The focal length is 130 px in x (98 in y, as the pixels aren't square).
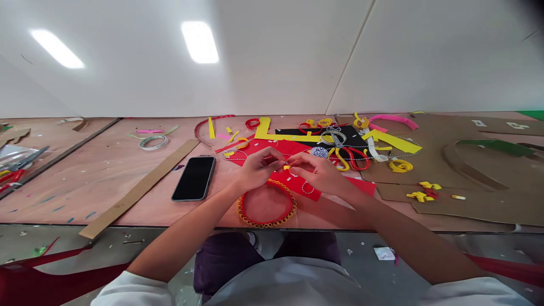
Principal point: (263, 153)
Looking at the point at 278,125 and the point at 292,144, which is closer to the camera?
the point at 292,144

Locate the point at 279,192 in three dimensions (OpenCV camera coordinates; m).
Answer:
(0.042, 0.134, 0.344)

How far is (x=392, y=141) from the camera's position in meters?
0.46

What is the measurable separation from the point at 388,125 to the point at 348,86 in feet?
0.88

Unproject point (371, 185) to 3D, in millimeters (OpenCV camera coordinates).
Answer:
(282, 113, 349)

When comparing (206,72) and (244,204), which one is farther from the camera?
(206,72)

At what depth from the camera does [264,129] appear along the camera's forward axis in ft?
1.76

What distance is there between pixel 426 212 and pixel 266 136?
1.604ft

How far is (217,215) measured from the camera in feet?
0.84

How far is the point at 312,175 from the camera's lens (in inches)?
9.84

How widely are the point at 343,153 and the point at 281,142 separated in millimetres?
205

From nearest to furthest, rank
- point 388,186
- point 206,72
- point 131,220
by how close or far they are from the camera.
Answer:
point 131,220 < point 388,186 < point 206,72

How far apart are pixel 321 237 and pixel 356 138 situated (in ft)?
1.51

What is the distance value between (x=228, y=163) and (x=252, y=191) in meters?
0.14

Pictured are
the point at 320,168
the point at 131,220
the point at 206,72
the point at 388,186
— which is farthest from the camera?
the point at 206,72

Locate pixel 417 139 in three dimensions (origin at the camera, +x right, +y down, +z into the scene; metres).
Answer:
(0.553, -0.063, 0.481)

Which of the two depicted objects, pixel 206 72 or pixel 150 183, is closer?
pixel 150 183

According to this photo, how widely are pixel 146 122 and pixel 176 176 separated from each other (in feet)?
1.50

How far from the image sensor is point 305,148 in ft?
1.49

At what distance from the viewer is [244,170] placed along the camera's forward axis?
26.2cm

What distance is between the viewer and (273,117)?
61.2 cm

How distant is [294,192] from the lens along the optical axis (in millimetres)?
337

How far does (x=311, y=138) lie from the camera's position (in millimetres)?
492
